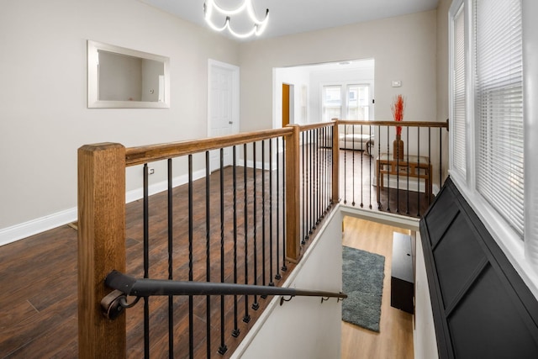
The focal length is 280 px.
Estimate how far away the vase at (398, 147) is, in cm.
371.7
